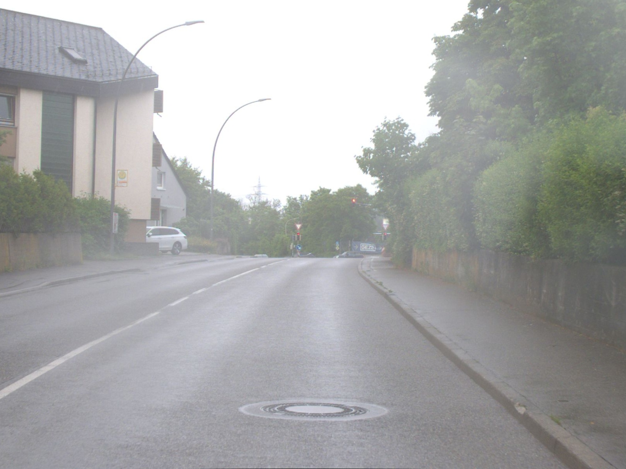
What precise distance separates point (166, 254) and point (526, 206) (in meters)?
44.2

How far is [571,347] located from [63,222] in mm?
28342

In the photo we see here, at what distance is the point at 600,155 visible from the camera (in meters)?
15.0

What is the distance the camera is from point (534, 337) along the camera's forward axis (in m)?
16.1

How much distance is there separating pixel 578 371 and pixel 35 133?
4775cm

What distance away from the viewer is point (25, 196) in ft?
120

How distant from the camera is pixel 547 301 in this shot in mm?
19621

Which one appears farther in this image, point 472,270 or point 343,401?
point 472,270

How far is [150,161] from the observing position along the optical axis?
65352 millimetres

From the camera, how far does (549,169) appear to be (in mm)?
18023

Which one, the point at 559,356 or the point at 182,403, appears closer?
the point at 182,403

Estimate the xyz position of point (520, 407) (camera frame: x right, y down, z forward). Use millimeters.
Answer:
(1601, 1332, 10392)

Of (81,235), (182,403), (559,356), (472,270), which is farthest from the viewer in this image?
(81,235)

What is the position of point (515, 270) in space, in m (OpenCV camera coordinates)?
(3.46, 0.61, 22.99)

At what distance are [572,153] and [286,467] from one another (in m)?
9.07

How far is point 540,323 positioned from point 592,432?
9.01m

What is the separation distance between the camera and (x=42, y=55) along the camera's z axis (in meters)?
59.5

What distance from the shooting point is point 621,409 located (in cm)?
989

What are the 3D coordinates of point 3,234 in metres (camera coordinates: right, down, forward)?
(-7.95, 0.00, 34.42)

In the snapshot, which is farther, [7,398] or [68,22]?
[68,22]

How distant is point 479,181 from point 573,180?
1011cm

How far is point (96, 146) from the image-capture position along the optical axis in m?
60.4

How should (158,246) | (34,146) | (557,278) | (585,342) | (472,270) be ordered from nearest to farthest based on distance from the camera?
1. (585,342)
2. (557,278)
3. (472,270)
4. (34,146)
5. (158,246)
